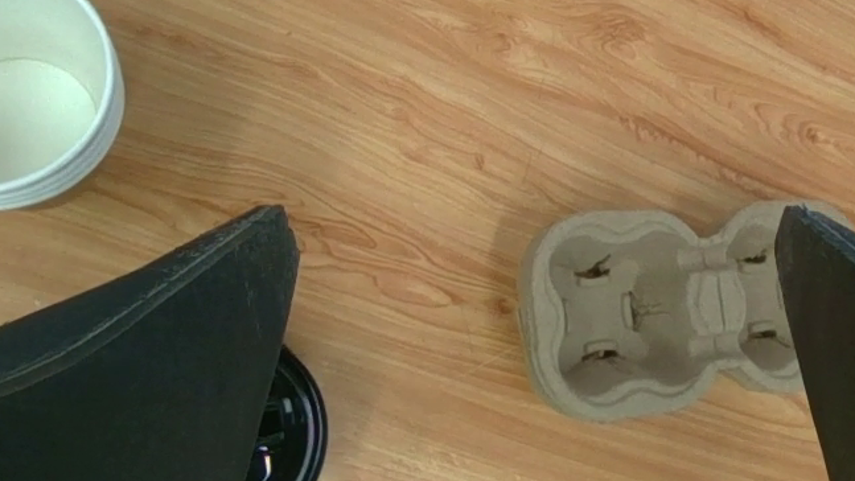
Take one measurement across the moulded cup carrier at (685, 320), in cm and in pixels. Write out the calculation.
True span: about 9.5 cm
Opposite edges: (679, 220), (690, 403)
Span in the image = sqrt((690 - 679)^2 + (403 - 220)^2) = 183 px
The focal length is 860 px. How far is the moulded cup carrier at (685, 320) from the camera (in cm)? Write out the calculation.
Depth = focal length * true span / span in the image = 860 * 9.5 / 183 = 44.6 cm
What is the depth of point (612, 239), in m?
0.45
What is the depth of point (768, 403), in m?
0.53
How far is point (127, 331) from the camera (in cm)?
9.2
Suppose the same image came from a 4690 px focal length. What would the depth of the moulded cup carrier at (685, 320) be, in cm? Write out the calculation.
Depth = focal length * true span / span in the image = 4690 * 9.5 / 183 = 243.5 cm
